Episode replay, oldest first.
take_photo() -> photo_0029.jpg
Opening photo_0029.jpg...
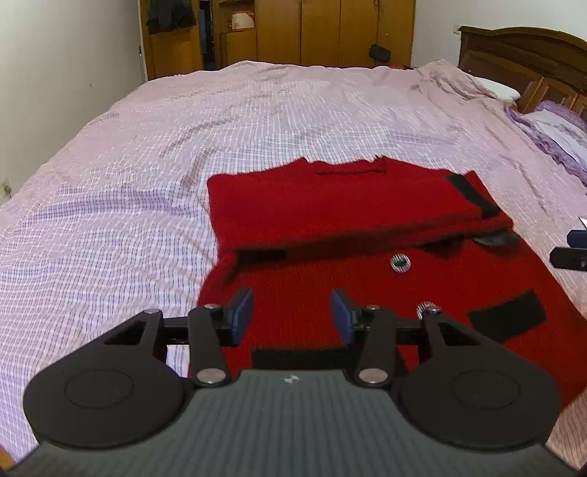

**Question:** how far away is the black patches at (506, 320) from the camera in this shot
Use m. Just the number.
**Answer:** 0.212

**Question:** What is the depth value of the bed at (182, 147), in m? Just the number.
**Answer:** 0.487

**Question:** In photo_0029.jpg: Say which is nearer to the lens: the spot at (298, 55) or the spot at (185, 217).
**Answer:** spot at (185, 217)

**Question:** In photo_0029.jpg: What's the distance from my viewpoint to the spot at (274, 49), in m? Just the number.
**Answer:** 2.173

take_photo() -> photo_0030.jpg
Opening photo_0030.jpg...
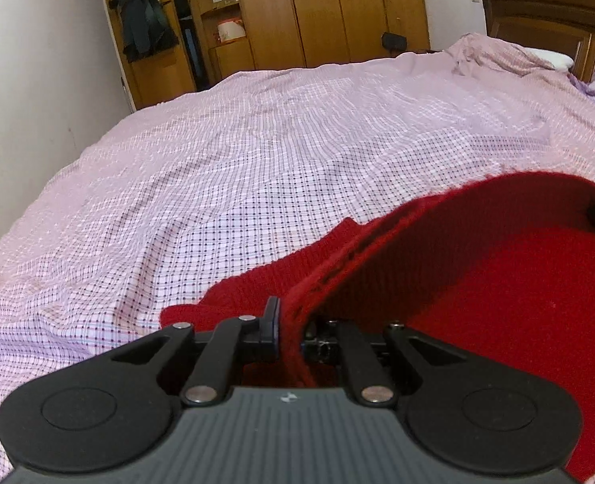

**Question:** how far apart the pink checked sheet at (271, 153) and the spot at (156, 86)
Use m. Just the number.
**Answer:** 2.748

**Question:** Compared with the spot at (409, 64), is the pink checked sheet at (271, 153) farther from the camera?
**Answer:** Nope.

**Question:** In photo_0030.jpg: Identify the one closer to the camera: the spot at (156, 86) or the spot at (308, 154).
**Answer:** spot at (308, 154)

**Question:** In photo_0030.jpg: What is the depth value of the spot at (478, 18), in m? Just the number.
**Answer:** 1.313

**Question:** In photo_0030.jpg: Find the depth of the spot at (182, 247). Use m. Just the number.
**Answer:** 0.253

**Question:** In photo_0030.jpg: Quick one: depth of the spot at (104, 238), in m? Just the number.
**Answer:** 0.290

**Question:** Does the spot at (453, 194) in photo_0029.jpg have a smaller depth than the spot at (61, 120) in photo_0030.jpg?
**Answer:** Yep.

